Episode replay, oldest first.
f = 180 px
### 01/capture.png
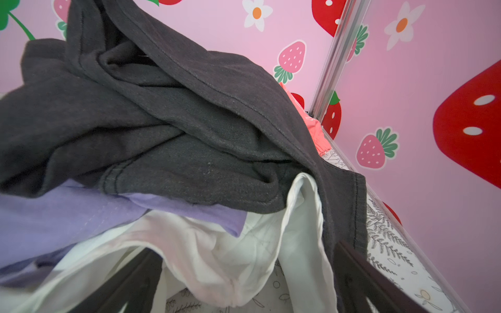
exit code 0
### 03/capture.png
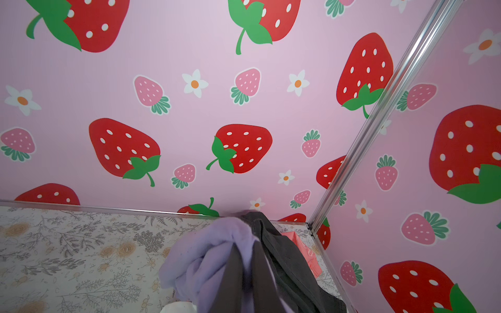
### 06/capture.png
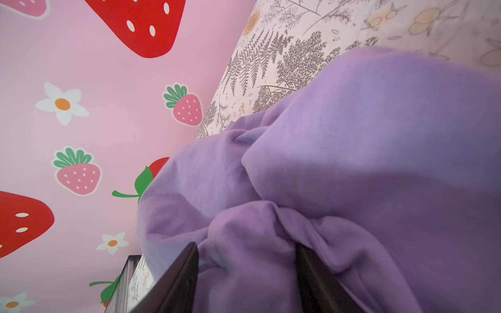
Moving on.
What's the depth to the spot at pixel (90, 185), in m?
0.362 m
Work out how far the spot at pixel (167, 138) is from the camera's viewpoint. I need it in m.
0.396 m
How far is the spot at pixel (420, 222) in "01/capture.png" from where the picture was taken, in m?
0.262 m
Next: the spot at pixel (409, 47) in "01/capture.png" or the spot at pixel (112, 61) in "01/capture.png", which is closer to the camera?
the spot at pixel (112, 61) in "01/capture.png"
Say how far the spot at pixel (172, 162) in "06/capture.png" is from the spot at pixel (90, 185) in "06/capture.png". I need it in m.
0.348 m
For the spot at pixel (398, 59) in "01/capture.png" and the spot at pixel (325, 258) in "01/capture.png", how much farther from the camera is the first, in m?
0.188 m
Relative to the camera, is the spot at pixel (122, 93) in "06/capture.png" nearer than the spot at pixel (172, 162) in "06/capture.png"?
no
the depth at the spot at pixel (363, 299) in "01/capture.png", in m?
0.077 m
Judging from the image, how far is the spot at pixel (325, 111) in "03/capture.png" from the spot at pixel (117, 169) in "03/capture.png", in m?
0.653 m
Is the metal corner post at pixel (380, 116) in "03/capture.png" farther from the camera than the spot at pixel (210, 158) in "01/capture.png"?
yes
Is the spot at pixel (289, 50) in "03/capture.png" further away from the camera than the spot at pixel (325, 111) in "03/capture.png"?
no
